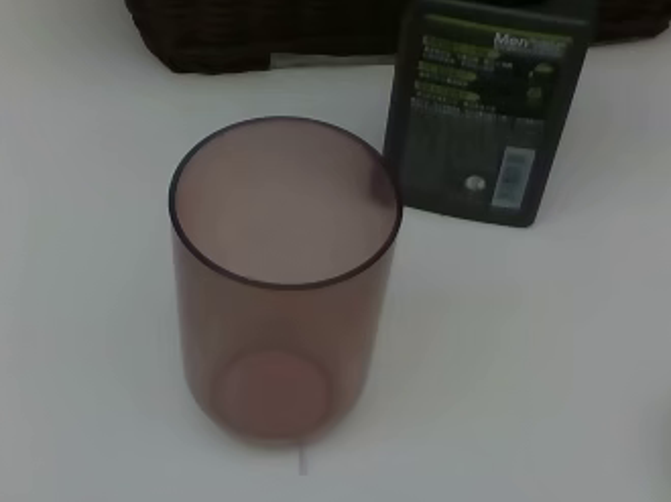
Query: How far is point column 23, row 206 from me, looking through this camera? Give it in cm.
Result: 47.6 cm, roughly.
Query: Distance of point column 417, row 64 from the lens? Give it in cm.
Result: 43.8 cm, roughly.
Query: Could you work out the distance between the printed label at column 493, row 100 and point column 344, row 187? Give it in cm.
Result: Best guess: 8.7 cm.
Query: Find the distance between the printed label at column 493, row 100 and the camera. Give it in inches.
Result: It's 17.4 in away.
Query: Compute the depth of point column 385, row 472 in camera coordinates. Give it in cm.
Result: Looks like 41.5 cm.
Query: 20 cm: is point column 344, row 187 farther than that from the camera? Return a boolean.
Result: True
